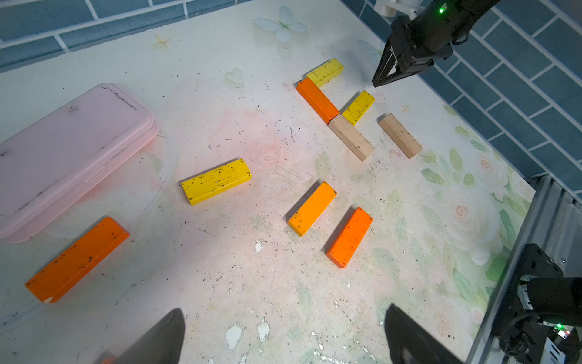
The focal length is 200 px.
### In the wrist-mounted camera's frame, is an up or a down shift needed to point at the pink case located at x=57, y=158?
Up from the camera's view.

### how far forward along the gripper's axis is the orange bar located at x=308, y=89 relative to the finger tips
Estimated 0.343 m.

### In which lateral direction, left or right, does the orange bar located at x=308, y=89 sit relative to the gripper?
Right, I think.

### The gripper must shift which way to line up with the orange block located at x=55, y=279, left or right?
Left for the orange block located at x=55, y=279.

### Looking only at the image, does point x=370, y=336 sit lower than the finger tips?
Yes.

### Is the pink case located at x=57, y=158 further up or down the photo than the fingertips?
The pink case located at x=57, y=158 is further up in the photo.

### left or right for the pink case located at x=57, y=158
Left, judging by the image.

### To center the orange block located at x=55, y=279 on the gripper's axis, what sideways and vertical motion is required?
It's 0.235 m left and 0.079 m down.

